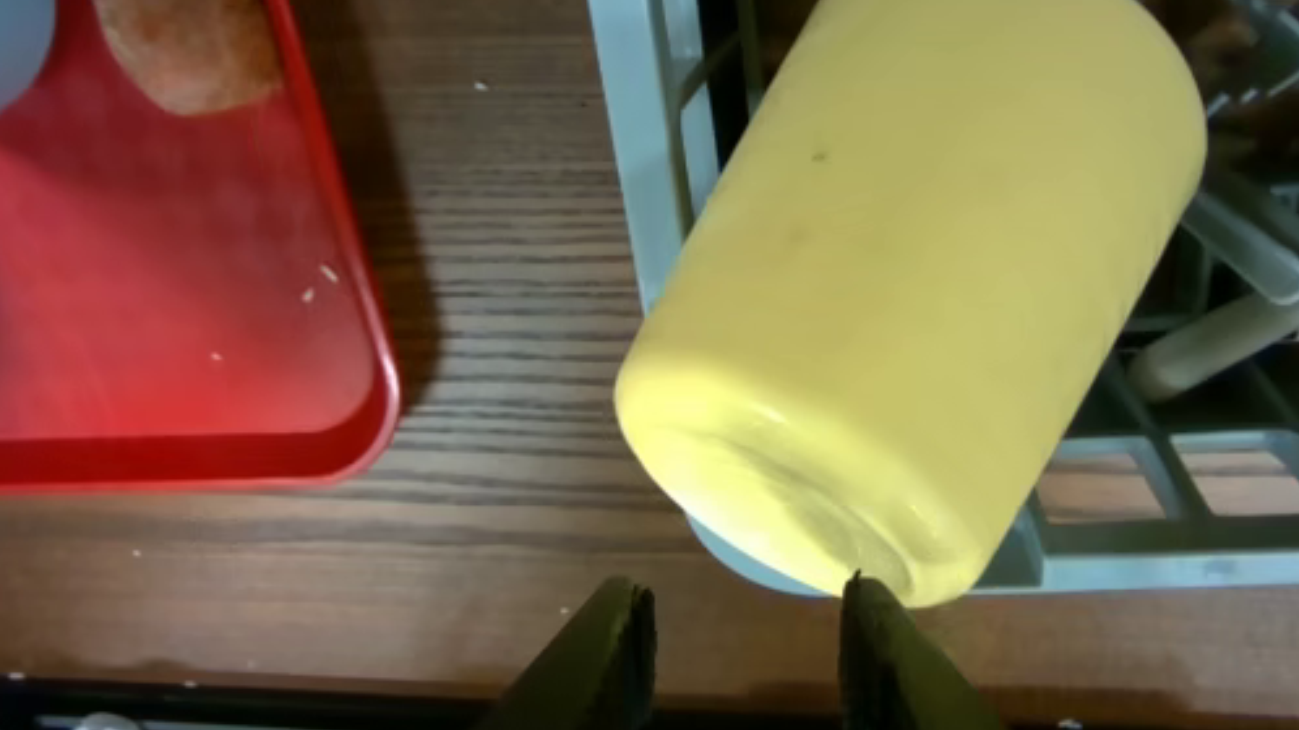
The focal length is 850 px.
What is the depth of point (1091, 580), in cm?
16.5
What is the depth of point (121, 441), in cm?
30.3
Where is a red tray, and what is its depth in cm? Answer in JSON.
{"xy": [155, 355], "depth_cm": 28.6}
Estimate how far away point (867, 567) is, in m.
0.114
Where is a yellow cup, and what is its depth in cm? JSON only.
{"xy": [924, 243], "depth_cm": 10.7}
